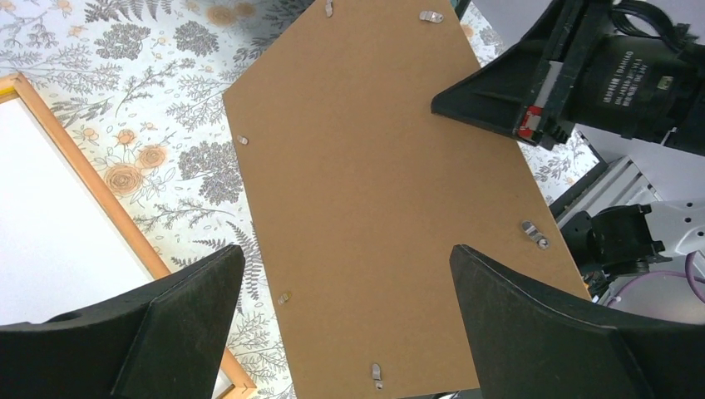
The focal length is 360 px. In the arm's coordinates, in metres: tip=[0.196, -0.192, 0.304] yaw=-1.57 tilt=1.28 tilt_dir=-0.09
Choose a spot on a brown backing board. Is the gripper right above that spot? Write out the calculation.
Brown backing board: at (382, 183)
Going straight down, the gripper lands at: (270, 313)
Offset right in the picture ≈ 0.075 m
Offset up in the picture ≈ 0.104 m
Picture right, in the arm's axes = (cos(yaw), sin(yaw)) = (cos(-1.57), sin(-1.57)) = (0.001, -1.000)
Picture up, in the arm's axes = (-sin(yaw), cos(yaw)) = (1.000, 0.001)
Move = offset right × picture right + offset up × picture up = 0.075 × (0.001, -1.000) + 0.104 × (1.000, 0.001) = (0.104, -0.075) m
New position = tip + move = (0.196, -0.192) + (0.104, -0.075) = (0.300, -0.267) m
Length of the move = √(0.104² + (-0.075)²) = 0.128 m
Lined up (within 0.02 m)? 0.128 ≥ 0.02, so no
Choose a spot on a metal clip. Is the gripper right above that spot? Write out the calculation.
Metal clip: at (375, 366)
Going straight down, the gripper lands at: (270, 313)
Offset right in the picture ≈ 0.090 m
Offset up in the picture ≈ -0.052 m
Picture right, in the arm's axes = (cos(yaw), sin(yaw)) = (cos(-1.57), sin(-1.57)) = (0.001, -1.000)
Picture up, in the arm's axes = (-sin(yaw), cos(yaw)) = (1.000, 0.001)
Move = offset right × picture right + offset up × picture up = 0.090 × (0.001, -1.000) + (-0.052) × (1.000, 0.001) = (-0.052, -0.090) m
New position = tip + move = (0.196, -0.192) + (-0.052, -0.090) = (0.144, -0.282) m
Length of the move = √((-0.052)² + (-0.090)²) = 0.104 m
Lined up (within 0.02 m)? 0.104 ≥ 0.02, so no
